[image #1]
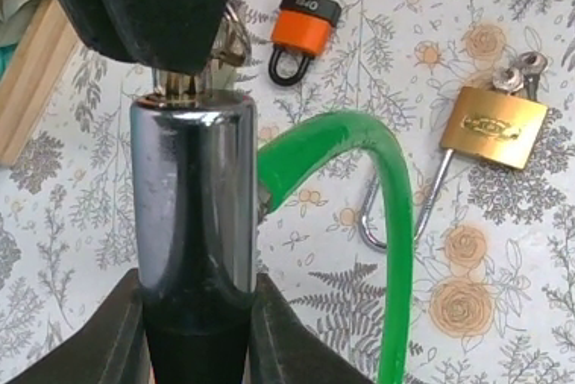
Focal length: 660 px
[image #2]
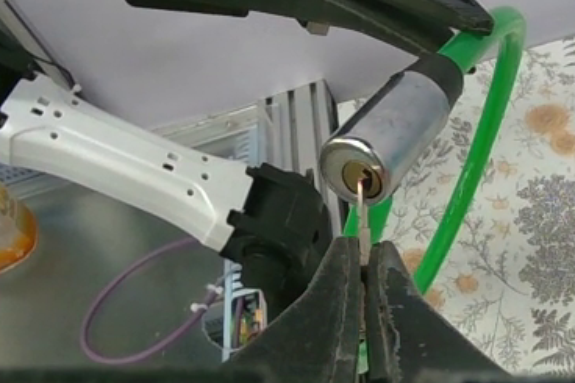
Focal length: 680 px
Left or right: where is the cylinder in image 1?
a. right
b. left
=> b.
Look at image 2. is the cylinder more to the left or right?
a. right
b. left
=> a.
